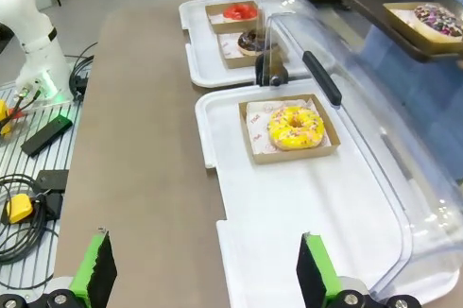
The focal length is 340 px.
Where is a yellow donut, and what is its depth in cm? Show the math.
Position in the image: (296, 128)
Edge pixels: (268, 128), (323, 128)
Size in the image = 323 - 268 = 55 px
Actual size ≈ 9.0 cm
Depth = focal length × actual size / size in the image = 340 × 9.0 / 55 = 55.6 cm
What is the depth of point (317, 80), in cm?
35.1
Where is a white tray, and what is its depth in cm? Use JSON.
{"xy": [334, 196], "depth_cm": 46.6}
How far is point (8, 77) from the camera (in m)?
2.611
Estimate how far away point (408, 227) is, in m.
0.236
